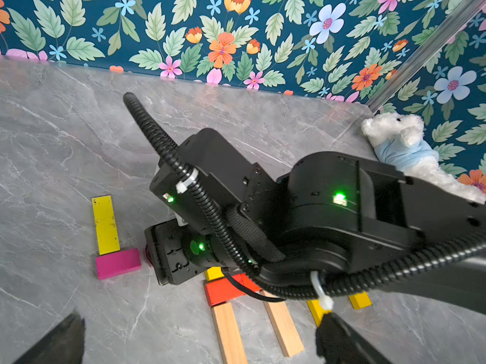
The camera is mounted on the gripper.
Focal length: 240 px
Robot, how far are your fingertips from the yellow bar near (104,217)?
around 32.1cm
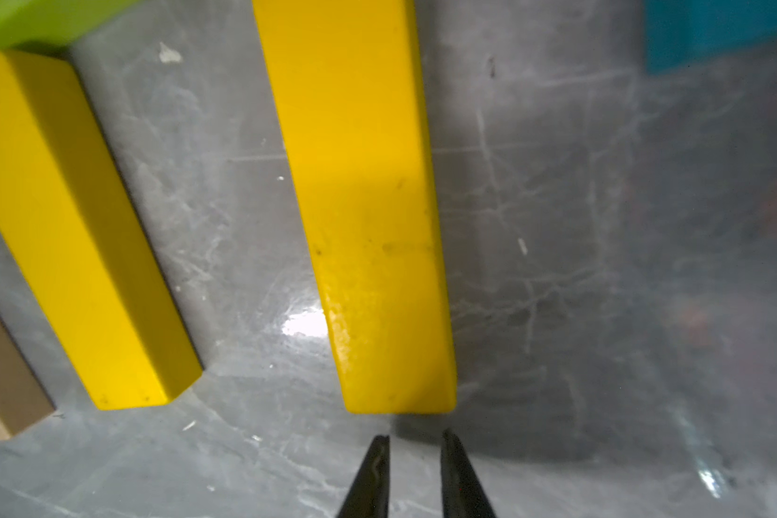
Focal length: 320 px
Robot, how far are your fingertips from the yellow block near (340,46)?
around 9.8cm
